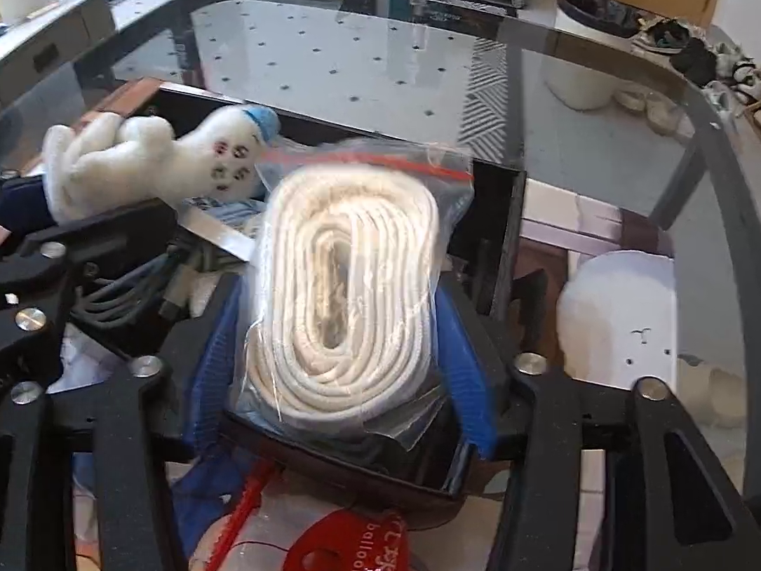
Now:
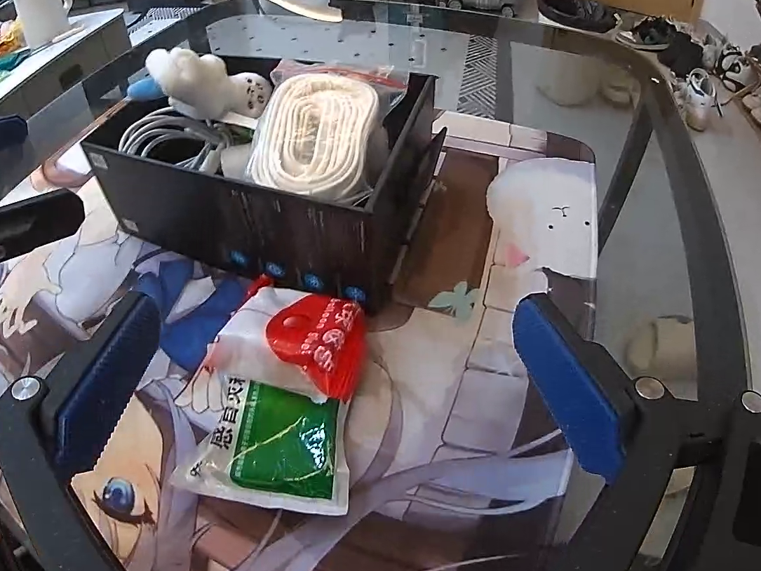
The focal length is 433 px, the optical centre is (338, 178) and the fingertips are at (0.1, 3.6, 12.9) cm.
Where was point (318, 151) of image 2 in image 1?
[353, 319]
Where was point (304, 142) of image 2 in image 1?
[330, 304]
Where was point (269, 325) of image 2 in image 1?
out of view
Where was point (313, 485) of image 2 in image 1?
out of view
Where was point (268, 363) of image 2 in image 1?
out of view
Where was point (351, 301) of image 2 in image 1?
[395, 529]
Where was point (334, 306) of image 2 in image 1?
[372, 539]
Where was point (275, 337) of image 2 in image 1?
out of view
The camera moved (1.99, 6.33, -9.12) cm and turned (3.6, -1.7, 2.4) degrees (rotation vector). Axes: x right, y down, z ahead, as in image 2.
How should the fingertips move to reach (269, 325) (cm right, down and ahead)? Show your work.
Match in image 1: out of view, so can't triangulate
Depth by eye ~ 17.3 cm
Right of the camera ~ -2.9 cm
Down from the camera ~ 6.2 cm
Offset = (right, down, depth) - fingertips = (-2.9, 6.2, 17.3) - (0.1, 3.6, 12.9) = (-3.0, 2.6, 4.4) cm
If I closed now, would that point be between the fingertips? no
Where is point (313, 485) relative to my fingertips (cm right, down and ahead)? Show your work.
Match in image 1: out of view, so can't triangulate
Depth by eye ~ 13.6 cm
Right of the camera ~ -1.0 cm
Down from the camera ~ 11.9 cm
Offset = (right, down, depth) - fingertips = (-1.0, 11.9, 13.6) - (0.1, 3.6, 12.9) = (-1.1, 8.3, 0.7) cm
If I closed now, would that point be between the fingertips? no
